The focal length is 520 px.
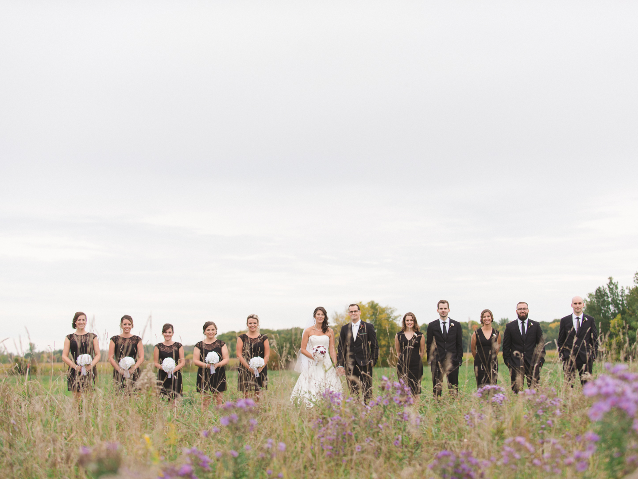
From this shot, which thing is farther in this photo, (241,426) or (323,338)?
(323,338)

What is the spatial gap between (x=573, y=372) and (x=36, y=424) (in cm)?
743

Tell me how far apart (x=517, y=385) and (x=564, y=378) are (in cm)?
66

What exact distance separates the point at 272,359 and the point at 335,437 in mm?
5044

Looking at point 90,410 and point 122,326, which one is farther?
point 122,326

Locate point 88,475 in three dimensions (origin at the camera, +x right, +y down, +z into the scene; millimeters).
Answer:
(-2091, 2148, 4765)

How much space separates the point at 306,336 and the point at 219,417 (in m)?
2.87

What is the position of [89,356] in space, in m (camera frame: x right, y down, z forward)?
(-3.57, 1.82, 8.14)

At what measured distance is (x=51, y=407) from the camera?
705 cm

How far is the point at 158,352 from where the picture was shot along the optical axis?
8813 mm

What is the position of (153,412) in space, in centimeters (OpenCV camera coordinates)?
(-214, 224, 678)

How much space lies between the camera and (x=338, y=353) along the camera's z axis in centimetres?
881

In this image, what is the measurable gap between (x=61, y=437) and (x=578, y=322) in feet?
26.2

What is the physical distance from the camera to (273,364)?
9.21 meters

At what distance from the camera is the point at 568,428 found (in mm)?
5381

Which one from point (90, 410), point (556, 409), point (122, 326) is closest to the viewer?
point (556, 409)

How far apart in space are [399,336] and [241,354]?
275 centimetres

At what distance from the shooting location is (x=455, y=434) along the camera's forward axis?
213 inches

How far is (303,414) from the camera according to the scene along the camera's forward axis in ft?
19.4

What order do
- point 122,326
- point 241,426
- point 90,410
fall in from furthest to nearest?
point 122,326
point 90,410
point 241,426

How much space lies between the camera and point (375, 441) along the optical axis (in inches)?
191

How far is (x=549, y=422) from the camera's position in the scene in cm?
494

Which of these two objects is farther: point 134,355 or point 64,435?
point 134,355
